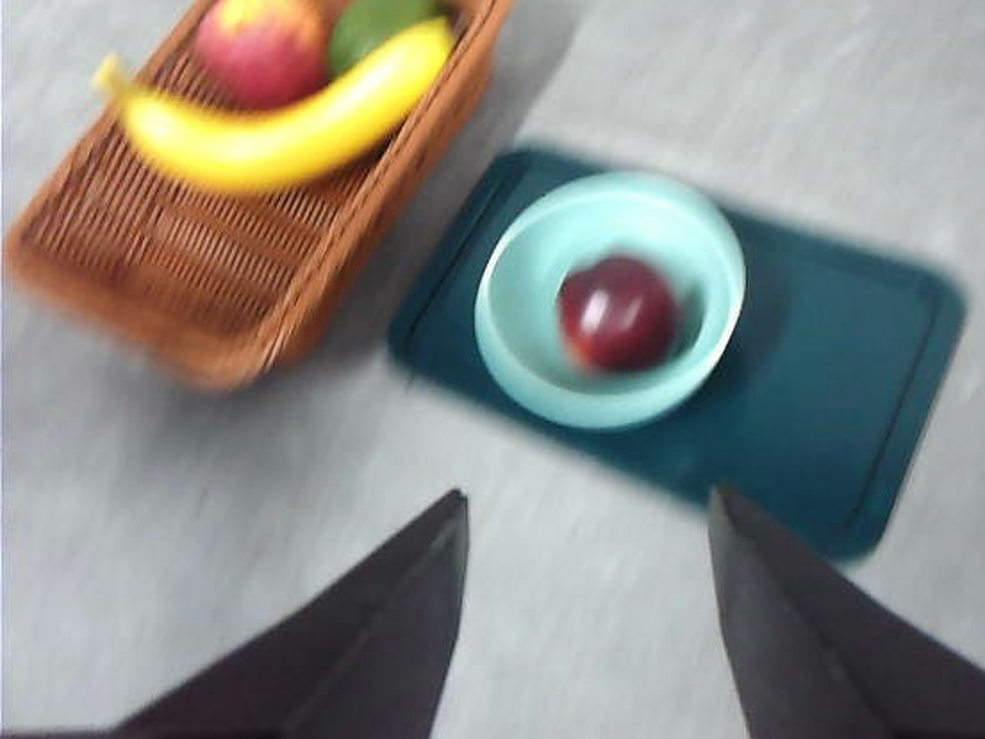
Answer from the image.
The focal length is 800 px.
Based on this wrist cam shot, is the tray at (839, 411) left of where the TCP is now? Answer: no
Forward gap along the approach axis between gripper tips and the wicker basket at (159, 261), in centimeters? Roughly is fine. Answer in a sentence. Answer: The wicker basket at (159, 261) lies ahead of the gripper tips, along the gripper axis, by 35 cm.
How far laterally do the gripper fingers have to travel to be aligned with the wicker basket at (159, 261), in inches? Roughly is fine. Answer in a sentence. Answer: The TCP must translate sideways to align with the wicker basket at (159, 261), by 10 in left.
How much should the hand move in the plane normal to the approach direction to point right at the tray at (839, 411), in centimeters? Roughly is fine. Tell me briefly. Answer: Shift 12 cm right and 11 cm down.
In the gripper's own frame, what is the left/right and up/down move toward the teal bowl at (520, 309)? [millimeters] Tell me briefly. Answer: Go 32 mm left and 64 mm down.
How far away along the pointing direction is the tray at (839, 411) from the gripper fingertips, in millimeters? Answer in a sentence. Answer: Measured along the approach axis, the fingertips are short of the tray at (839, 411) by 234 mm.
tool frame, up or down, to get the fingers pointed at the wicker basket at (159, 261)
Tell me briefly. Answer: Move down.
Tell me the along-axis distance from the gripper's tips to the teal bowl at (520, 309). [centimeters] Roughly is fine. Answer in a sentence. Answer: In the pointing direction, the distance still to close between the jaws and the teal bowl at (520, 309) is 26 cm.
